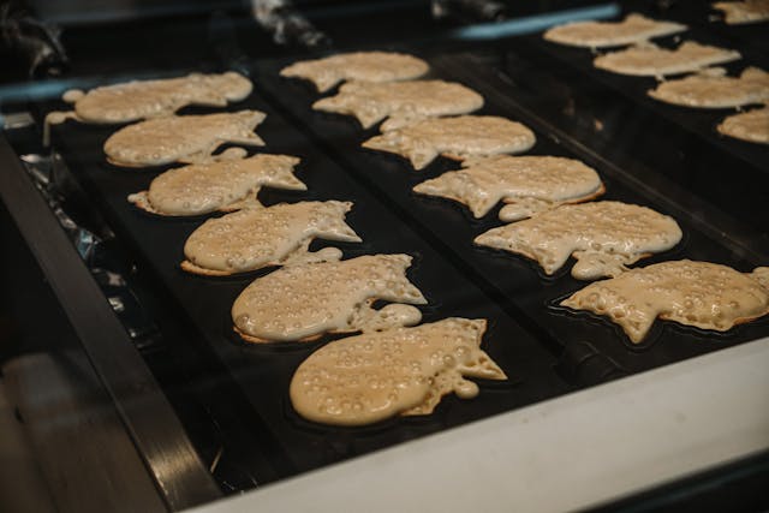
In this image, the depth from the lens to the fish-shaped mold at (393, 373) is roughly 863 mm.
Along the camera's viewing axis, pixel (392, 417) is 843 mm out.
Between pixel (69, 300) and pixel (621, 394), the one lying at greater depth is pixel (69, 300).
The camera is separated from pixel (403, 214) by 1074 mm.
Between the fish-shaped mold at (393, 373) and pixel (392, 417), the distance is 32 mm.
